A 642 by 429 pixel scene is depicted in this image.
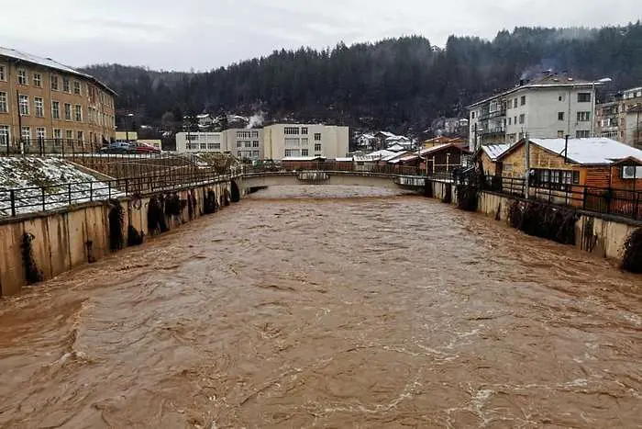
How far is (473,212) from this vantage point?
39156 mm

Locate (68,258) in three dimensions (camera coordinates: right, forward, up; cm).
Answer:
(-945, 1914, -165)

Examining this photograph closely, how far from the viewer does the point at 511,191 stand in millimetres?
33812

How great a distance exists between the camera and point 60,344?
11.9m

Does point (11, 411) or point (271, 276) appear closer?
point (11, 411)

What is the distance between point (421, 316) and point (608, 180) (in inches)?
682

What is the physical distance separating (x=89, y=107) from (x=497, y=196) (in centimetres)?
4495

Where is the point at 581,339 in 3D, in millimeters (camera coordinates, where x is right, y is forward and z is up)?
(6210, 12227, -2979)

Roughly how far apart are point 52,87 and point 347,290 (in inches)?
1777

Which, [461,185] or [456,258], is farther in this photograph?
[461,185]

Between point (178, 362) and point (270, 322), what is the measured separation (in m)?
2.96

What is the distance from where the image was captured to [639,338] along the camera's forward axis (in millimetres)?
12297

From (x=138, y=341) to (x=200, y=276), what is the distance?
654cm

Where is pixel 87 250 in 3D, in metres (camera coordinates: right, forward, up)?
(-9.48, 20.78, -1.45)

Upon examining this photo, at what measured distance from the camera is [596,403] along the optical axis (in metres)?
9.23

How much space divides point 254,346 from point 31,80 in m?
45.7

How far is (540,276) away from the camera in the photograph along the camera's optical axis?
18375 millimetres

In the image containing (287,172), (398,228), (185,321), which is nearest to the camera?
(185,321)

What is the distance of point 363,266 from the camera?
1978 centimetres

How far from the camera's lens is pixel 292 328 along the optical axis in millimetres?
12812

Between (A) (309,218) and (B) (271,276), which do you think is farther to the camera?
(A) (309,218)

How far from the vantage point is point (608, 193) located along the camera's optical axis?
23531 millimetres

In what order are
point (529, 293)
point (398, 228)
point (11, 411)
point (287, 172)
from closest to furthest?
point (11, 411) → point (529, 293) → point (398, 228) → point (287, 172)
